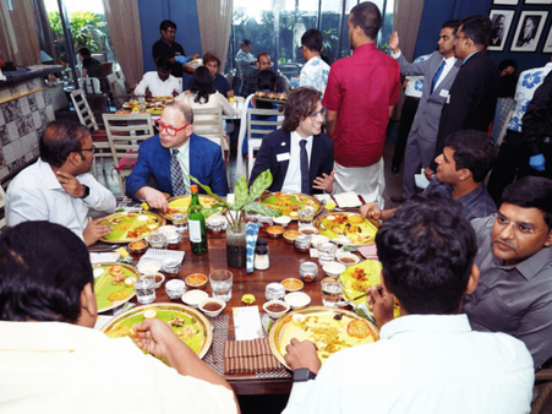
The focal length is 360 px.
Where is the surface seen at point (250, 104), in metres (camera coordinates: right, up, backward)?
(-0.36, 1.40, -4.87)

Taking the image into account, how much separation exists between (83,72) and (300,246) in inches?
282

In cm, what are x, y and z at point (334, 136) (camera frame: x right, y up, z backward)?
(60, 72, -367)

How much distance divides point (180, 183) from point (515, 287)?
2.40m

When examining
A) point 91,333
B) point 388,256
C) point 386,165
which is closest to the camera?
point 91,333

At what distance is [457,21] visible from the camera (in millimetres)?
4203

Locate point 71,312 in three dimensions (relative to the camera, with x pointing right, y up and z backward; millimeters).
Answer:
(-541, -280, -928)

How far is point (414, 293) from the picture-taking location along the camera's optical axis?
104cm

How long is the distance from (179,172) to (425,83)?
2.86m

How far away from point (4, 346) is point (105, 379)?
9.4 inches

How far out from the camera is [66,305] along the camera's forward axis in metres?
0.91

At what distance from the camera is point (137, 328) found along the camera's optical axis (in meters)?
1.32

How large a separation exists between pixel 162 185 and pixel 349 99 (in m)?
1.91

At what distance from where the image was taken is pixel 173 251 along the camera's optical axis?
1966mm

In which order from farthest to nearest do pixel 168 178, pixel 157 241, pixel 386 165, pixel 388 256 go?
pixel 386 165 → pixel 168 178 → pixel 157 241 → pixel 388 256

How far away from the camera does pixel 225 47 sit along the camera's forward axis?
8101mm

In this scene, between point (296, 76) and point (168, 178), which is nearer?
point (168, 178)

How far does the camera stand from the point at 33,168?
2148 millimetres

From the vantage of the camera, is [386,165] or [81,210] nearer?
[81,210]

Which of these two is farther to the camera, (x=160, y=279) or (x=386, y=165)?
(x=386, y=165)

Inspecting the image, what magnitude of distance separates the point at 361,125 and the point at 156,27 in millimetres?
6334

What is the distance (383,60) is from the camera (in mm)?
3303

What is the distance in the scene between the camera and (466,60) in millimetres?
3276
